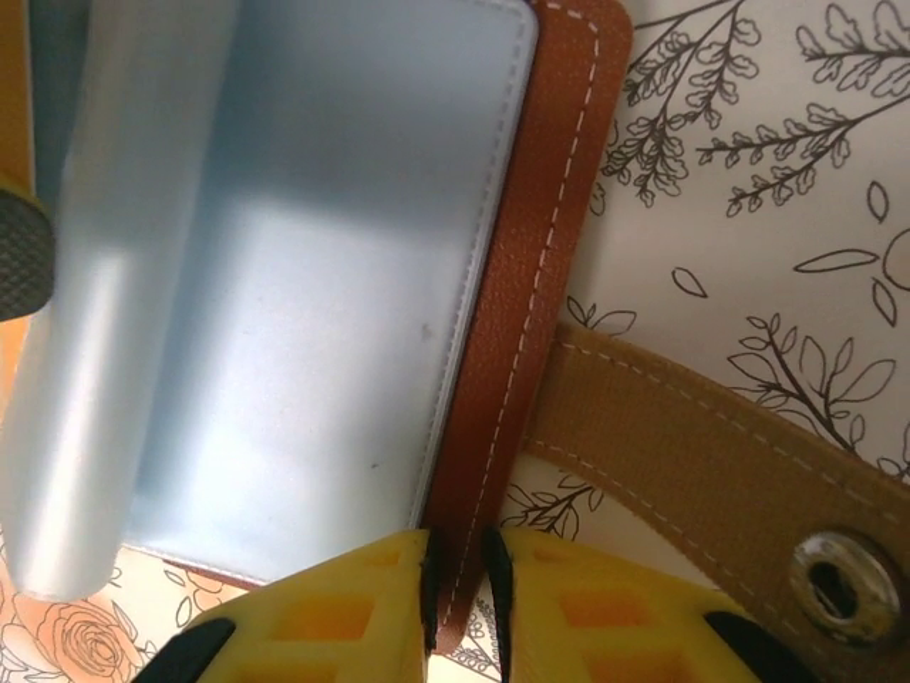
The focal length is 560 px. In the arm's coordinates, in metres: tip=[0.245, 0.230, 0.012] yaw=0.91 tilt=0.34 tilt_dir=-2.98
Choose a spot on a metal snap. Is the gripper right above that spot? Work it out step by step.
Metal snap: at (848, 586)
Spot straight below the gripper: (466, 552)
Gap right in the image ≈ 0.047 m
Gap up in the image ≈ 0.018 m (measured in the arm's xy plane; from this camera angle, the point appears below the landing spot)
Image right, in the arm's axes = (cos(yaw), sin(yaw)) = (cos(0.91), sin(0.91)) = (0.614, 0.790)
Image up, in the arm's axes = (-sin(yaw), cos(yaw)) = (-0.790, 0.614)
Move = gap right × image right + gap up × image up = 0.047 × (0.614, 0.790) + 0.018 × (-0.790, 0.614) = (0.015, 0.048) m
Goal = tip + move = (0.245, 0.230) + (0.015, 0.048) = (0.260, 0.278) m
Distance to move = √(0.015² + 0.048²) = 0.050 m
Lined up (within 0.02 m)? 0.050 ≥ 0.02, so no
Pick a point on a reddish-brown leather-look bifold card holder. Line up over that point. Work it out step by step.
Reddish-brown leather-look bifold card holder: at (586, 34)
Spot straight below the gripper: (466, 552)
Gap right in the image ≈ 0.019 m
Gap up in the image ≈ 0.077 m
Image right, in the arm's axes = (cos(yaw), sin(yaw)) = (cos(0.91), sin(0.91)) = (0.614, 0.790)
Image up, in the arm's axes = (-sin(yaw), cos(yaw)) = (-0.790, 0.614)
Move = gap right × image right + gap up × image up = 0.019 × (0.614, 0.790) + 0.077 × (-0.790, 0.614) = (-0.049, 0.062) m
Goal = tip + move = (0.245, 0.230) + (-0.049, 0.062) = (0.196, 0.292) m
Distance to move = √((-0.049)² + 0.062²) = 0.079 m
Lined up before moving (within 0.02 m)? 0.079 ≥ 0.02, so no
